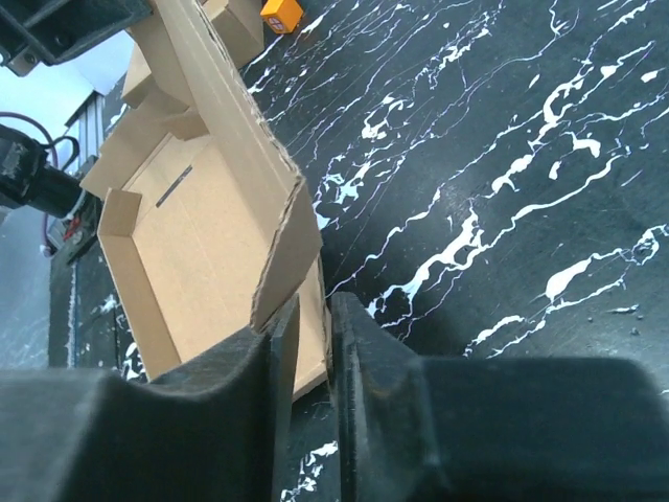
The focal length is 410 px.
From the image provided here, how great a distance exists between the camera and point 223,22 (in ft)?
1.431

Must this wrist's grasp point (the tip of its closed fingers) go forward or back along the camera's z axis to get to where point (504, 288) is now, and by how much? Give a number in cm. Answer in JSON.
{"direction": "forward", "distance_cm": 6.8}

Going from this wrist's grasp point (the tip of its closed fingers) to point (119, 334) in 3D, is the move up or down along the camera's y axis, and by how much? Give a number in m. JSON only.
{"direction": "down", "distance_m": 0.062}

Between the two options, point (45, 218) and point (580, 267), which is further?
point (45, 218)

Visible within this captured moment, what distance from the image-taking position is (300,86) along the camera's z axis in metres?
0.400

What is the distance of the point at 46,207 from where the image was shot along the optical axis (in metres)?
0.545

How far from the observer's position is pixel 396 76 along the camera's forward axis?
1.080 feet

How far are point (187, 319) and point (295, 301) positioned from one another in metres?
0.195

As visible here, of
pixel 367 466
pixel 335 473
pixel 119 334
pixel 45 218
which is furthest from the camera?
pixel 45 218

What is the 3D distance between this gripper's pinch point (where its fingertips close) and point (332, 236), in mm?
153

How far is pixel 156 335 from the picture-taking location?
0.991 feet

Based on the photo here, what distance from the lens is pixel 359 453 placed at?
0.061 meters

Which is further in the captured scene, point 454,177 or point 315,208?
point 315,208

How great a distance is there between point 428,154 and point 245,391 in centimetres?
24.8

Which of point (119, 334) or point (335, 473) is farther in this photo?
point (119, 334)

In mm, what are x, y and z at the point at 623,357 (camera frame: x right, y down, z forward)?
(126, 45, 178)

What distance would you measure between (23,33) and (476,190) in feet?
0.911

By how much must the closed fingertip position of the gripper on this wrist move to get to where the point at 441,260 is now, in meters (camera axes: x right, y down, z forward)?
(0.071, -0.013, 0.095)

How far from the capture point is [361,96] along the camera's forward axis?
34.3cm

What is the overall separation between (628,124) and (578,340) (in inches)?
4.67

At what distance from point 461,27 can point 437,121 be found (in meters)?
0.086

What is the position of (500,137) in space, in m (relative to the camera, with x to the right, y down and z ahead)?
(0.103, -0.073, 0.255)

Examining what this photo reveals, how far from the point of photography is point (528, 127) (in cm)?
24.7

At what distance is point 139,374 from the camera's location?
1.188ft

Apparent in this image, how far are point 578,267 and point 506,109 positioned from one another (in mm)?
115

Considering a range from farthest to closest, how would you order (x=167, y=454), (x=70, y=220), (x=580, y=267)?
1. (x=70, y=220)
2. (x=580, y=267)
3. (x=167, y=454)

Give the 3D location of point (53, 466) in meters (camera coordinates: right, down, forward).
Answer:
(-0.020, 0.015, 0.029)
